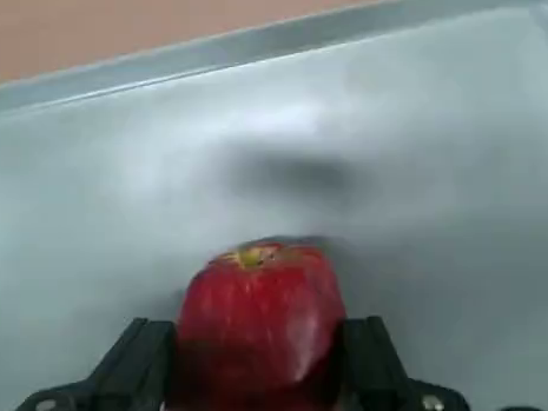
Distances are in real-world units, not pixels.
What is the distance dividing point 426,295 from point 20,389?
194mm

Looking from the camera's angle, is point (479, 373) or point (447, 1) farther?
point (479, 373)

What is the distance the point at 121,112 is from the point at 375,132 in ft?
0.367

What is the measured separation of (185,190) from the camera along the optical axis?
204 millimetres

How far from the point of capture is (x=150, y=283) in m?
0.210

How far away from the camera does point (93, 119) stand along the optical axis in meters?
0.203

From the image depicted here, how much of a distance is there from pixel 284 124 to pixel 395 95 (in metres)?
0.049

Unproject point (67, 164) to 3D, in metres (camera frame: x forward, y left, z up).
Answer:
(0.207, 0.093, 0.019)

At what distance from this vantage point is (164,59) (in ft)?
0.642

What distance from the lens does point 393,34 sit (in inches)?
7.52

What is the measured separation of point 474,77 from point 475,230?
6.6 centimetres

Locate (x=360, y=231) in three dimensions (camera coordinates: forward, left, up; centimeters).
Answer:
(20.1, -3.8, -1.1)

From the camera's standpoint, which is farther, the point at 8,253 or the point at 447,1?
the point at 8,253

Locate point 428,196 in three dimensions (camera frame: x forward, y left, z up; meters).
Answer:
(0.197, -0.068, 0.004)

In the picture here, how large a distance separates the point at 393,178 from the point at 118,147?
122 mm

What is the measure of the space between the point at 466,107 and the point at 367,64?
4.7 centimetres

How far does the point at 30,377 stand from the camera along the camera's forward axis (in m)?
0.219

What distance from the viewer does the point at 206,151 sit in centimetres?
20.2

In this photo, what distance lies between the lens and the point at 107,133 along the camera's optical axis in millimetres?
204

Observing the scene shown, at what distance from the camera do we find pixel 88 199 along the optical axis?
0.682ft

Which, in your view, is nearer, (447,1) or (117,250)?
(447,1)
